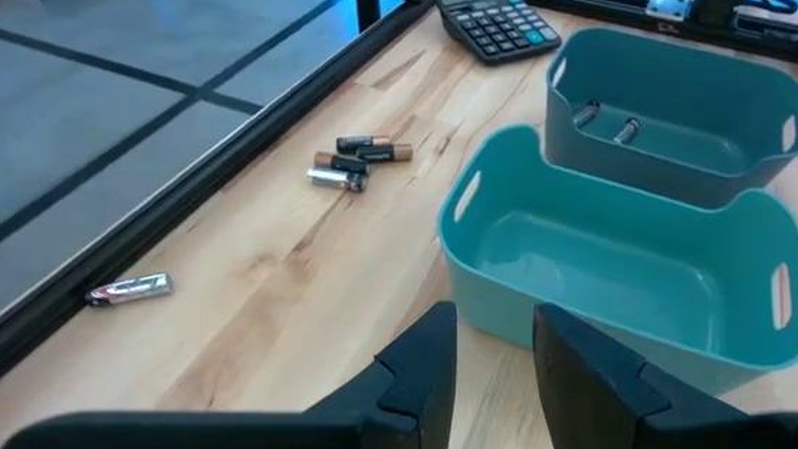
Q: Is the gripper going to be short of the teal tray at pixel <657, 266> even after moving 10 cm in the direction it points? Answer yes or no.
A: yes
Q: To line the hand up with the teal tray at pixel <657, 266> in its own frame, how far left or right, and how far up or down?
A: The sideways and vertical offset from the gripper's axis to the teal tray at pixel <657, 266> is 14 cm to the right and 8 cm down.
